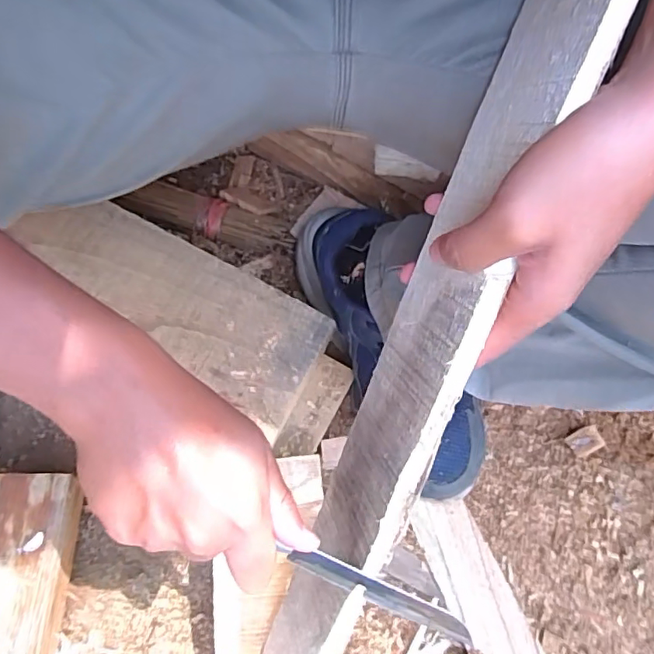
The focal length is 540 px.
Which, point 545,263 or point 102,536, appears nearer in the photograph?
point 545,263

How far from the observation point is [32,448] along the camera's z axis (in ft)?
1.67

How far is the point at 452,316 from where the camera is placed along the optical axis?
0.28 m

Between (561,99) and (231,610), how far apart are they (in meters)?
0.41

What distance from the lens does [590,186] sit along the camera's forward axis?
0.696 ft

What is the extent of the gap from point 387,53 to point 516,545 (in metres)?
0.41

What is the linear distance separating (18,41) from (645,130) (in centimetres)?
29.4

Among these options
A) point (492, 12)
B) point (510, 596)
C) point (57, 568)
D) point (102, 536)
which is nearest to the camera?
point (492, 12)

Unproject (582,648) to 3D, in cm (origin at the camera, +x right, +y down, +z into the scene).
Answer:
(21.3, 26.8, 44.3)

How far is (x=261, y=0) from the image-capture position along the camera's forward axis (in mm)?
330

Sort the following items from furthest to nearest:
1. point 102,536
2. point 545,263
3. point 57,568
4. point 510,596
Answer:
point 102,536 → point 510,596 → point 57,568 → point 545,263

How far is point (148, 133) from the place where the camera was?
341mm

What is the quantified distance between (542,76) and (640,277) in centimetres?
11.6

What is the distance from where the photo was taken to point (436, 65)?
0.33m

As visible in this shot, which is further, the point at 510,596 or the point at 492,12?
the point at 510,596

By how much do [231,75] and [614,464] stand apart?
1.534 feet

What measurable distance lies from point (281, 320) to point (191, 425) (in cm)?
19.9

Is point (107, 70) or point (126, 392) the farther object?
point (107, 70)

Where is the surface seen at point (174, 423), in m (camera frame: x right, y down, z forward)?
(-0.076, 0.048, 0.269)

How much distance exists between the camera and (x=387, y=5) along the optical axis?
32.8 cm

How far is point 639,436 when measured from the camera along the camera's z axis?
20.56 inches

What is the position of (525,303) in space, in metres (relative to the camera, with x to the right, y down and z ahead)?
(0.092, -0.011, 0.251)

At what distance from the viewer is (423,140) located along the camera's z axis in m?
0.38
